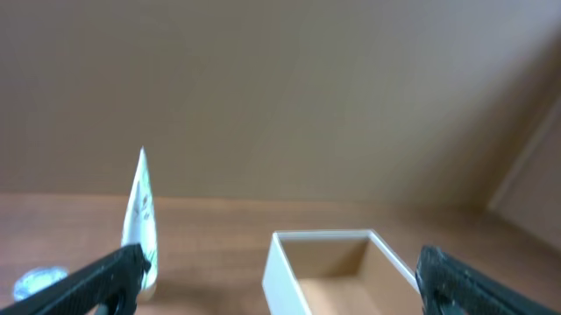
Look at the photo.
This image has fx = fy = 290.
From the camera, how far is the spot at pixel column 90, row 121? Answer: 541 mm
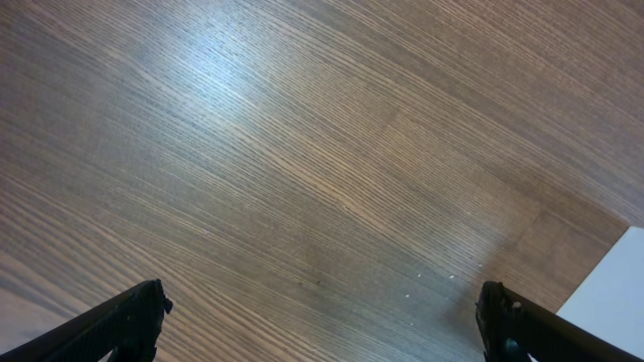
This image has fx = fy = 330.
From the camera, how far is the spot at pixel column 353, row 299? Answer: 300 mm
